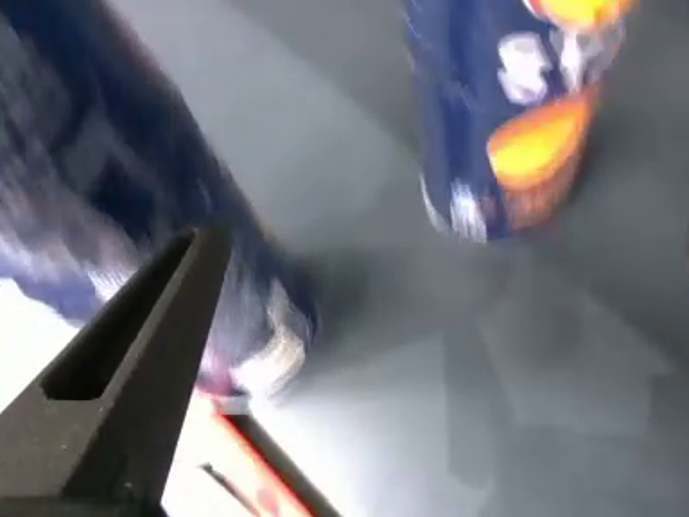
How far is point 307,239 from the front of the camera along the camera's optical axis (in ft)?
0.90

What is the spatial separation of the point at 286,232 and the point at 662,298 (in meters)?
0.17

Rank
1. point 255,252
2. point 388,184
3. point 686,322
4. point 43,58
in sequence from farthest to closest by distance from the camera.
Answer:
point 388,184 → point 686,322 → point 255,252 → point 43,58

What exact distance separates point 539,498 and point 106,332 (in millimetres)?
179

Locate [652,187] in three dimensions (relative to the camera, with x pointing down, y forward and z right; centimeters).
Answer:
(-3.1, 24.9, 13.7)

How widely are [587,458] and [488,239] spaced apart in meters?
0.10

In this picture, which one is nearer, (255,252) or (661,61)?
(255,252)

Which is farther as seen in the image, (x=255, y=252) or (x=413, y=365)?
(x=413, y=365)

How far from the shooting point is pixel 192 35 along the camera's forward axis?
338mm

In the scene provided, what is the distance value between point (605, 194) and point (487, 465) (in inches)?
5.00

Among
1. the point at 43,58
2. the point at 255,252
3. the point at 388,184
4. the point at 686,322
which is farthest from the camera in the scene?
the point at 388,184

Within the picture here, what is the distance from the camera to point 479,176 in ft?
0.65

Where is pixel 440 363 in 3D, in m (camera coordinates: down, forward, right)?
(0.043, 0.238, 0.039)

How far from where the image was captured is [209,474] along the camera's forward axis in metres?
0.24

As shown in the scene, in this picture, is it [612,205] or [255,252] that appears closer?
[255,252]

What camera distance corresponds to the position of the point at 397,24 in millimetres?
316

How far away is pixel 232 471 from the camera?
242 millimetres

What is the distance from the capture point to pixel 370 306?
254 mm

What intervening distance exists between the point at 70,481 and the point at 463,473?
17.6cm

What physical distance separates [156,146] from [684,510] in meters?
0.21

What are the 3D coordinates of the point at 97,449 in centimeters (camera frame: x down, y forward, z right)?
(2.4, 7.9, -3.1)

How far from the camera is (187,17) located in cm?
34.4

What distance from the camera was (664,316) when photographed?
0.23m
